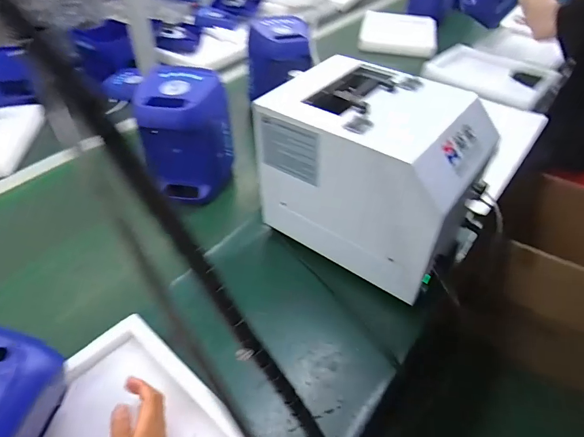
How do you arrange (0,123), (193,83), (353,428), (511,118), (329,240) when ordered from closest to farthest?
1. (353,428)
2. (329,240)
3. (193,83)
4. (0,123)
5. (511,118)

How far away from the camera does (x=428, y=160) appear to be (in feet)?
1.744

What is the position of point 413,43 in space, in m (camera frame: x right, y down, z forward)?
(0.501, -0.723, 1.614)

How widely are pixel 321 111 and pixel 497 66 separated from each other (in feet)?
3.671

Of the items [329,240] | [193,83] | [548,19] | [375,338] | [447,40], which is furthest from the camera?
[447,40]

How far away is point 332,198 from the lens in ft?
2.169

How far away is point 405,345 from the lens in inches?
24.33

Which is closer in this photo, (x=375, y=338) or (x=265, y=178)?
(x=375, y=338)

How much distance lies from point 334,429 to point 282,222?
0.365m

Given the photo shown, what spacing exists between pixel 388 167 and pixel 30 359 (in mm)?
486

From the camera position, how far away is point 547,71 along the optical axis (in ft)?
4.472

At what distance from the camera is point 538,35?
52.97 inches

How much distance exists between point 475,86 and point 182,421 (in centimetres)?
125.5

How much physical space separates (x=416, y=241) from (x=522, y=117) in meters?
0.847

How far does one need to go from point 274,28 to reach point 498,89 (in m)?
0.743

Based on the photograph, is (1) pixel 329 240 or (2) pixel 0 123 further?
(2) pixel 0 123

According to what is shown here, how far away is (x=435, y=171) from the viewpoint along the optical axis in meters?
0.528

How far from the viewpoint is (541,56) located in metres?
1.360

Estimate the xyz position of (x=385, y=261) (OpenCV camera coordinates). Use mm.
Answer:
(151, 70, 633)

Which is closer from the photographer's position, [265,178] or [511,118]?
[265,178]

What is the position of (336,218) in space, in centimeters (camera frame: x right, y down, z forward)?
(7.6, 0.0, 66.8)

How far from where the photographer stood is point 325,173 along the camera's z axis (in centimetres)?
65.5

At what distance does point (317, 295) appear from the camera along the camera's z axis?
705mm
